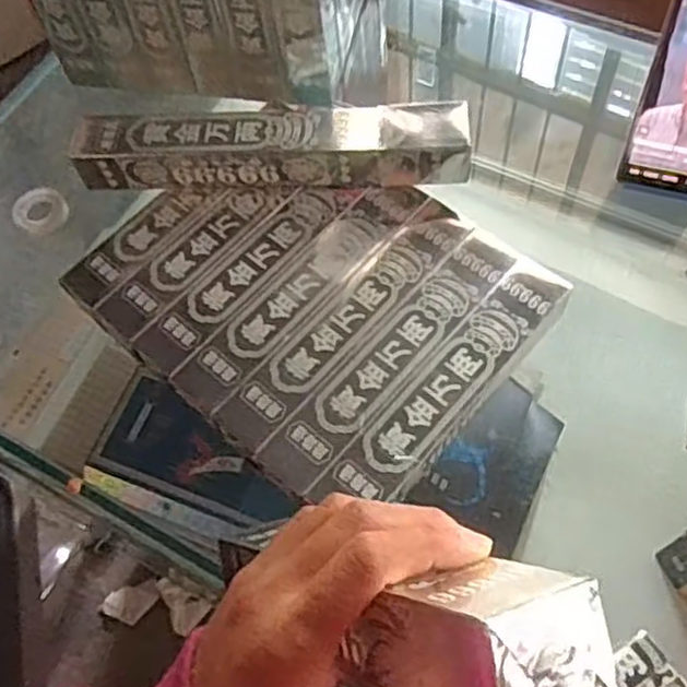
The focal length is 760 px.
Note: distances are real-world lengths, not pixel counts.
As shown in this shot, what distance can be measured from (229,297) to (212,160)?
0.360 ft

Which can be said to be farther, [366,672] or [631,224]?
[631,224]

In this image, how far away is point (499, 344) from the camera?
50.0 cm

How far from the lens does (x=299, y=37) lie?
1.958 feet

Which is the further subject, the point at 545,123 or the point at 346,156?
the point at 545,123

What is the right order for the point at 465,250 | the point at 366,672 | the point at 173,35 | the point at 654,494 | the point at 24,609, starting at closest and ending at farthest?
the point at 366,672 → the point at 465,250 → the point at 173,35 → the point at 654,494 → the point at 24,609

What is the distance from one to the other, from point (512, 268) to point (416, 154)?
0.107 metres

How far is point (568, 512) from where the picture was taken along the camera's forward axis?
73.6 centimetres

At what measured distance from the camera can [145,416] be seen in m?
0.660

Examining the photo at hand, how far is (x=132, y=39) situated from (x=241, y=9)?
0.113m

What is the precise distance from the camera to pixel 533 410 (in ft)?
2.375

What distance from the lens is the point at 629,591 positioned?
697mm

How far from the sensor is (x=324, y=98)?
0.648 meters

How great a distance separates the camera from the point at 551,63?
2.301m

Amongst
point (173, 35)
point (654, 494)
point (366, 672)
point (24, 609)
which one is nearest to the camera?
point (366, 672)

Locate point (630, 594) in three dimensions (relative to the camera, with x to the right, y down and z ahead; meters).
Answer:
(0.264, 0.230, 0.695)

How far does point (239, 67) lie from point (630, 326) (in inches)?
17.17

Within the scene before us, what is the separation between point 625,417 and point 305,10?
0.470 metres

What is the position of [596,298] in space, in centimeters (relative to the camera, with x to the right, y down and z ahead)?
(25.1, -4.4, 74.7)

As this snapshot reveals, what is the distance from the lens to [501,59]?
2.333m

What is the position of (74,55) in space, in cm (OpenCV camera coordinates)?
(-23.0, -24.7, 65.0)

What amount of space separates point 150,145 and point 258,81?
13.4cm

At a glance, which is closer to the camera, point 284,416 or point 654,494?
point 284,416
